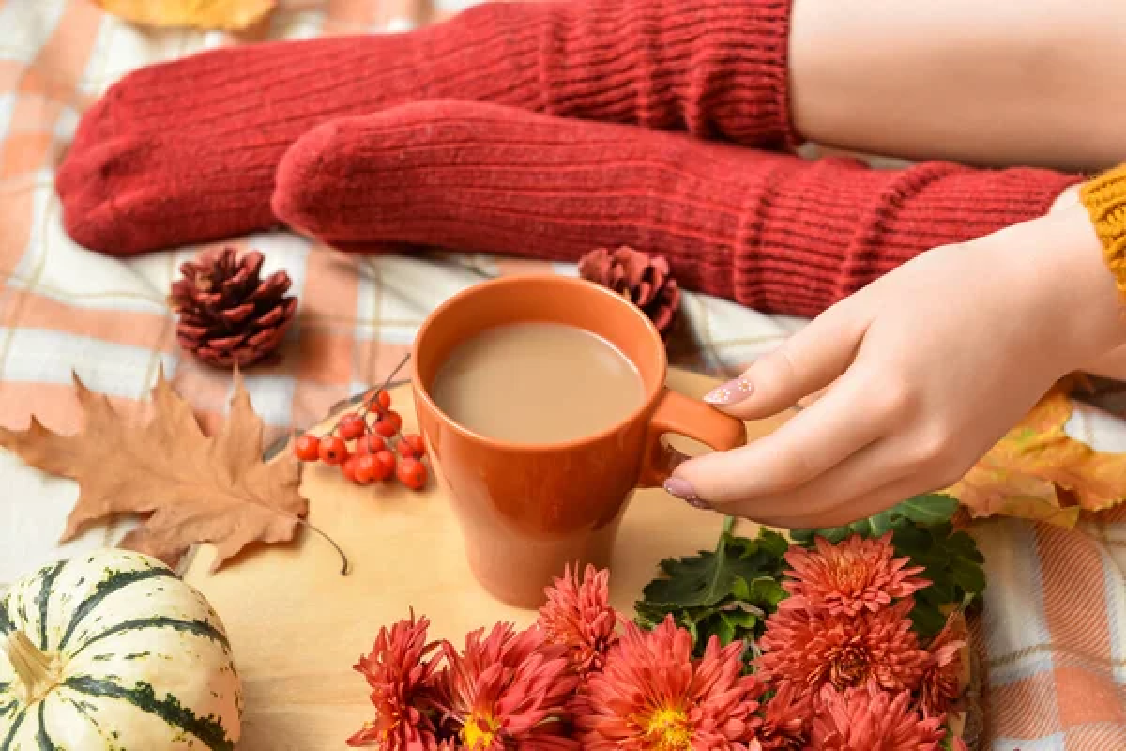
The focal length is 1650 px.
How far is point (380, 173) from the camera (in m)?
0.75
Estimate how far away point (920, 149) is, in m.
0.76
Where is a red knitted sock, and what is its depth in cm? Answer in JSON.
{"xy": [640, 198], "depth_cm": 74.9}
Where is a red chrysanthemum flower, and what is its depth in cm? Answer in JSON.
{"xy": [843, 648], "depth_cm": 49.5}
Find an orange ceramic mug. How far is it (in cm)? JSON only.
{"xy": [565, 475], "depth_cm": 50.4}
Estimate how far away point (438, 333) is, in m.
0.53
